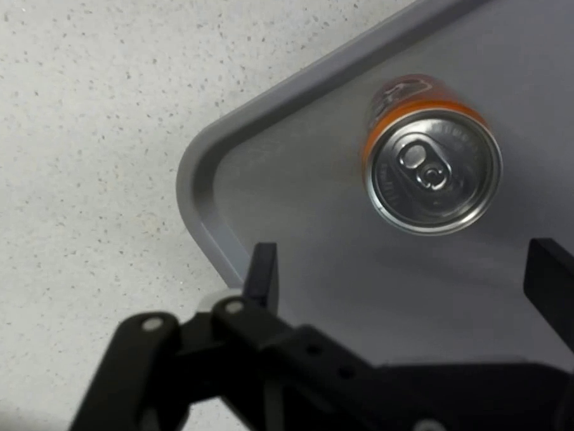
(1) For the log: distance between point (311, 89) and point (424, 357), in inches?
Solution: It comes to 8 in.
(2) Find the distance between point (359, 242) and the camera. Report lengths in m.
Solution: Depth: 0.32 m.
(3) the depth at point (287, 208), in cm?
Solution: Point (287, 208) sits about 32 cm away.
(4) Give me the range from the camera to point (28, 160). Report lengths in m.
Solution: 0.34 m or so.
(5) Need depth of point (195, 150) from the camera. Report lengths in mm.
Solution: The camera is 305 mm from point (195, 150).
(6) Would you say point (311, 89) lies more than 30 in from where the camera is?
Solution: nope
